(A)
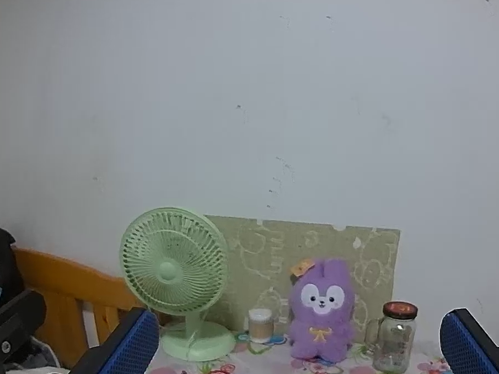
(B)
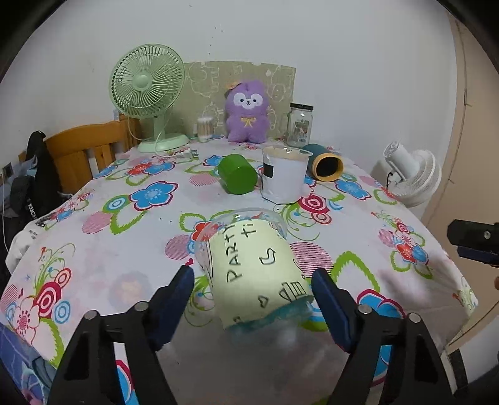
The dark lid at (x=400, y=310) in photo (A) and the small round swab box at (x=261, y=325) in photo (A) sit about 12.4 in from each other.
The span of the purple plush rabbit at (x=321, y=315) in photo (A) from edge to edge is 5.4 in.
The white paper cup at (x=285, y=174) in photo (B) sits 9.9 in from the camera.
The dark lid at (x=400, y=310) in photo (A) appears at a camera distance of 24.9 in.
